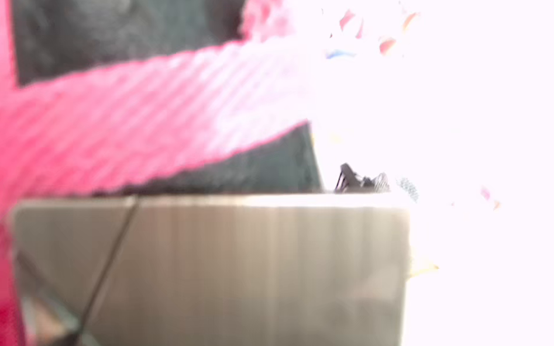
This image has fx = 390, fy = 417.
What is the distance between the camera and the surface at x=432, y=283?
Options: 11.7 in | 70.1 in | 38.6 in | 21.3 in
21.3 in
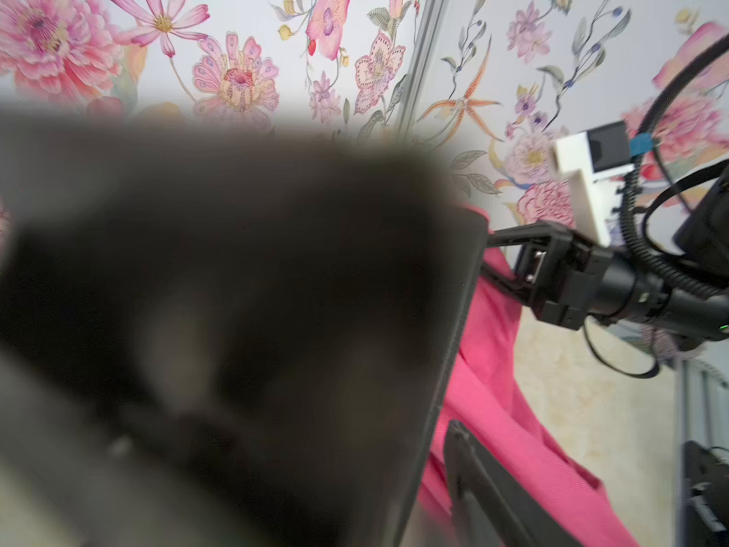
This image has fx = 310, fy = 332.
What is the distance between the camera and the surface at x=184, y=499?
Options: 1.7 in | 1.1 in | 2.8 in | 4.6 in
2.8 in
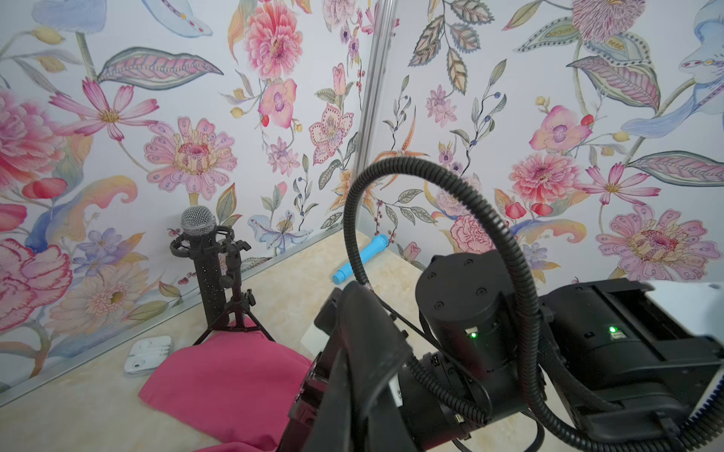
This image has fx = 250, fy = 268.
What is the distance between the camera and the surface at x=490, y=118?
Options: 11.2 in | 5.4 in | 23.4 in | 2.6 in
23.4 in
